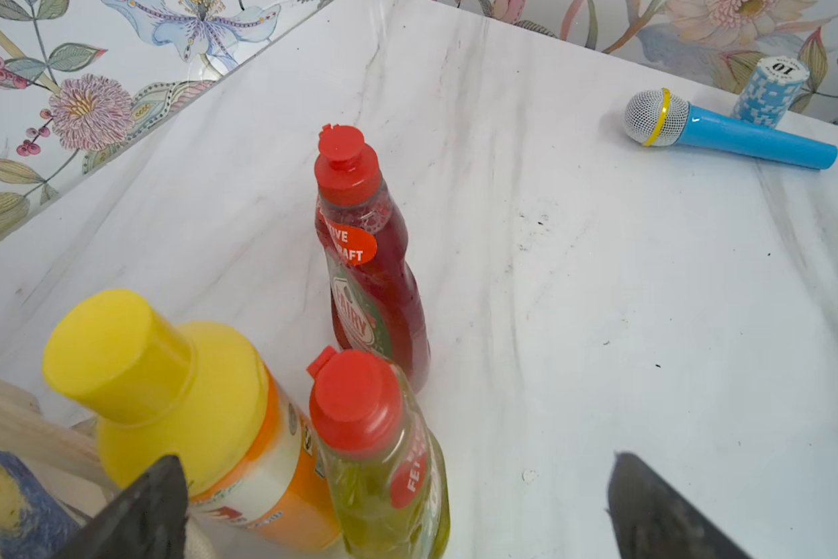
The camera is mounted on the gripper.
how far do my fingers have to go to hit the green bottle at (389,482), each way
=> Left 3 mm, down 55 mm, forward 38 mm
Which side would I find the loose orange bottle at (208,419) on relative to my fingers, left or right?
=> Left
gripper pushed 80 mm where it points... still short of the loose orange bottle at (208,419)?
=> No
